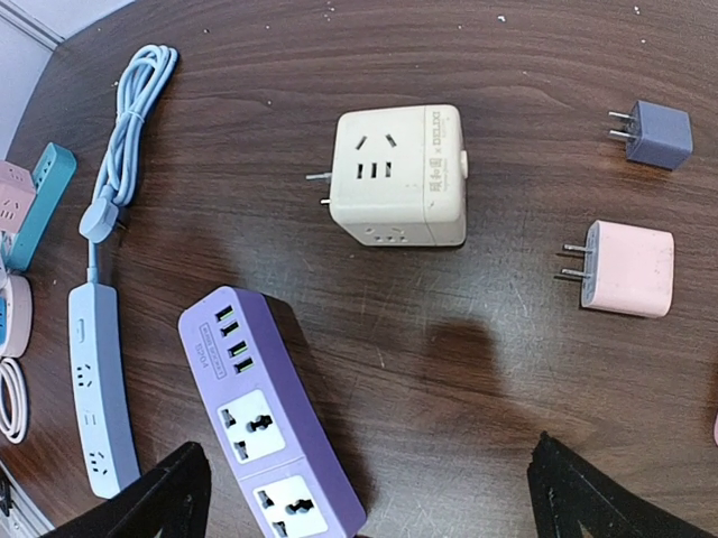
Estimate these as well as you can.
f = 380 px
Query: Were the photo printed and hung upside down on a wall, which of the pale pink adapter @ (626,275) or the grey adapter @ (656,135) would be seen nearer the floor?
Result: the grey adapter
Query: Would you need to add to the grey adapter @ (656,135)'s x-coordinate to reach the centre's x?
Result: no
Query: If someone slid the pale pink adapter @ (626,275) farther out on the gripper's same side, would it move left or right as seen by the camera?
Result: right
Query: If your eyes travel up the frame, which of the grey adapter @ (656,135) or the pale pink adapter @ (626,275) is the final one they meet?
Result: the grey adapter
